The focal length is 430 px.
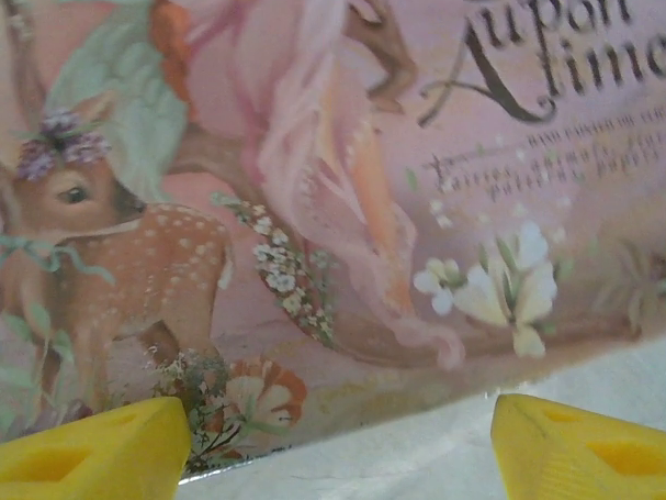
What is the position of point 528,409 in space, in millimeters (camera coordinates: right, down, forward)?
(36, 30, 79)

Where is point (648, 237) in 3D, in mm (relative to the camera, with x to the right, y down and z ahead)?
(85, -3, 114)

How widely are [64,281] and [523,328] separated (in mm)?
108

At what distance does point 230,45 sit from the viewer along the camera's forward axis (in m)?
0.096

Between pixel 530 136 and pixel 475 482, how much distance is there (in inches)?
6.28

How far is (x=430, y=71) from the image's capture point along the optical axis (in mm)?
104

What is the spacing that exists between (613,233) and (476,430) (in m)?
0.119

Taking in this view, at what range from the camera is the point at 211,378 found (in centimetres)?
9.5

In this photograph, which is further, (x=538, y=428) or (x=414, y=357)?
(x=414, y=357)

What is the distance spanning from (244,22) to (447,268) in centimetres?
7.4

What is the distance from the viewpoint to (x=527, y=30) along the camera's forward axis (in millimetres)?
107

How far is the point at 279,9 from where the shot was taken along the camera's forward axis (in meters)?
0.098

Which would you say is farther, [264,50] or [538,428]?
[264,50]

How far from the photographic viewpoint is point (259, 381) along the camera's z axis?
0.317 ft

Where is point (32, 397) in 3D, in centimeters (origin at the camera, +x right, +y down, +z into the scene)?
(-6.3, 3.1, 8.8)

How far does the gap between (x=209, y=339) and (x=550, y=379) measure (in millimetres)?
172

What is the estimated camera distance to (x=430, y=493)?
0.622 ft

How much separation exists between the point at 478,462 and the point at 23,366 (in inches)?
7.19

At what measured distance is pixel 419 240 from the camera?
0.105 m

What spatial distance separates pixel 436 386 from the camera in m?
0.105

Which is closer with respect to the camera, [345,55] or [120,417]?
[120,417]
